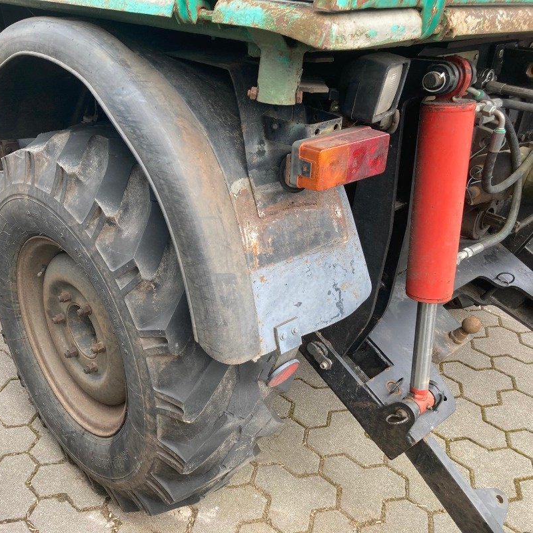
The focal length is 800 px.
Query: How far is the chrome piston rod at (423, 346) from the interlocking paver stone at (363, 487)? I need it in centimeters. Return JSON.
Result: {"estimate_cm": 62.7}
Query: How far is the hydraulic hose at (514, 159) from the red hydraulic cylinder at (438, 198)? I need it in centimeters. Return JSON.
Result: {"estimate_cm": 30.4}
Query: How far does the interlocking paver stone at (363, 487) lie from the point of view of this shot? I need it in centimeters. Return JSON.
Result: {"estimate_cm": 213.6}
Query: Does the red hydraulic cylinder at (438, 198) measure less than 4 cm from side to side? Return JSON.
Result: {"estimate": false}
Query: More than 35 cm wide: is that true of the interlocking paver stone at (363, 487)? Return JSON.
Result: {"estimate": false}
